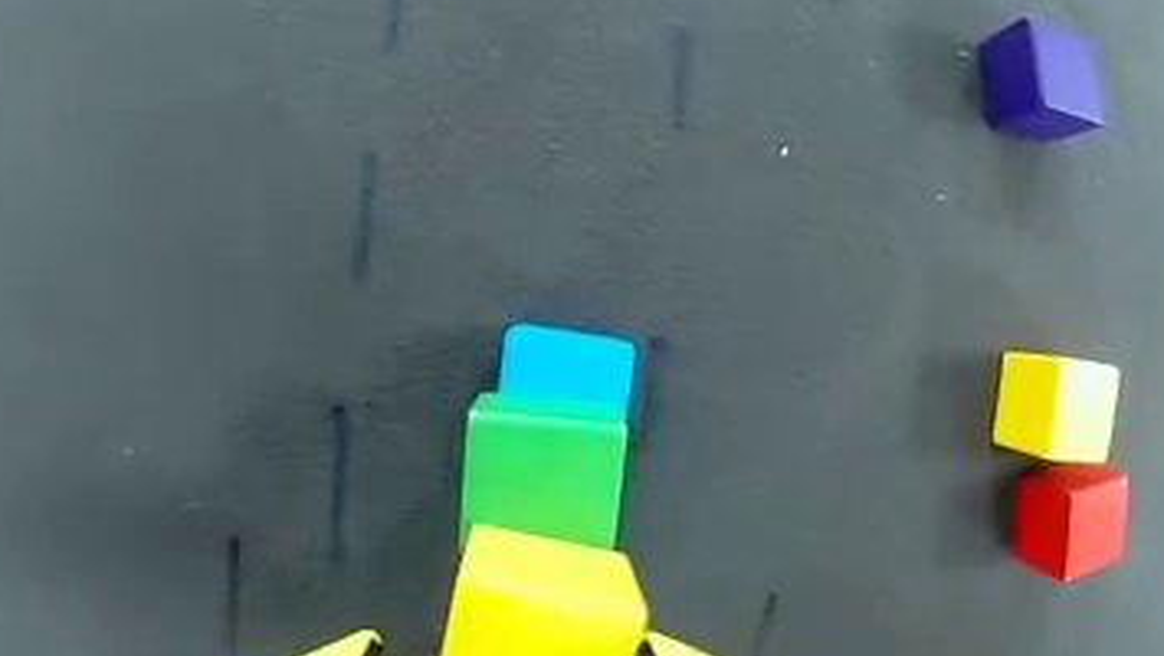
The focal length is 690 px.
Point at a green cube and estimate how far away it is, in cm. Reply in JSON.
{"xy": [545, 464], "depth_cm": 13.0}
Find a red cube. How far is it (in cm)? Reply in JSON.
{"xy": [1070, 513], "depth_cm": 15.5}
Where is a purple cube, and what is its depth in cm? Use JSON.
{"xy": [1041, 70], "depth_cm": 14.2}
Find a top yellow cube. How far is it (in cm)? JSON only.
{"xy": [1054, 414], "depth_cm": 15.3}
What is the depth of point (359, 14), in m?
0.18
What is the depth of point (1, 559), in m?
0.20
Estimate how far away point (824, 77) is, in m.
0.18
